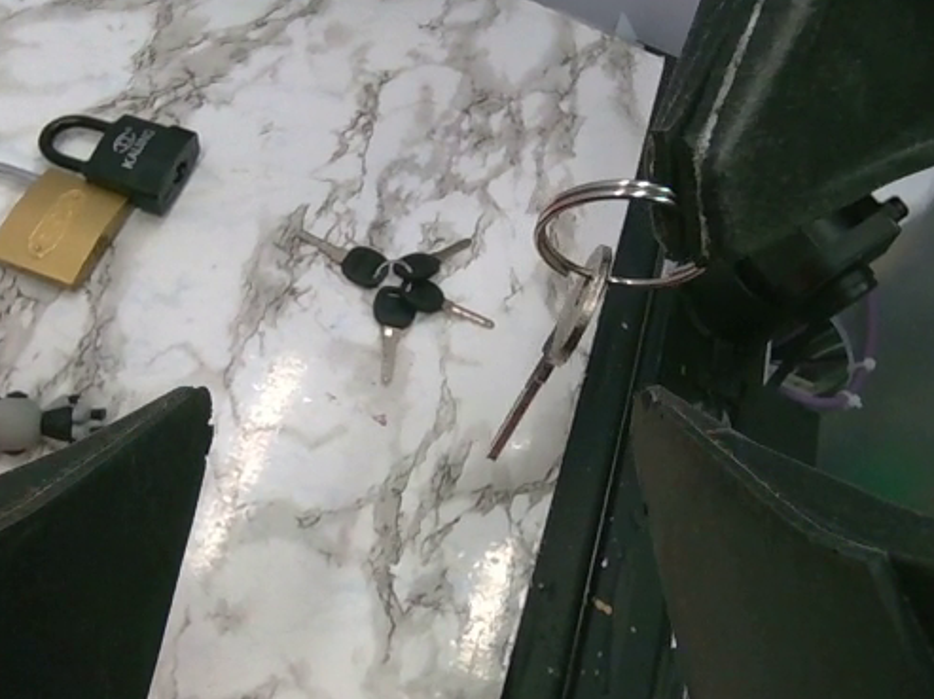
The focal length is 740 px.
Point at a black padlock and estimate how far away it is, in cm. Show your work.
Pixel: (127, 161)
Endpoints: (61, 118), (186, 180)
Size in pixels = sqrt((186 - 61)**2 + (180 - 118)**2) = 140 px
Physical size ~ 8.8 cm
Depth = focal length * physical size / size in pixels = 740 * 8.8 / 140 = 46.5 cm
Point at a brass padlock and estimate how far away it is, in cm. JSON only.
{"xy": [48, 224], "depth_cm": 41.5}
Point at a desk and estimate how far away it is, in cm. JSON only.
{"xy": [332, 514], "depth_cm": 39.2}
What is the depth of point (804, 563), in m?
0.08
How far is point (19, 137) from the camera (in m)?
0.46
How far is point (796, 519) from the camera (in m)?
0.08
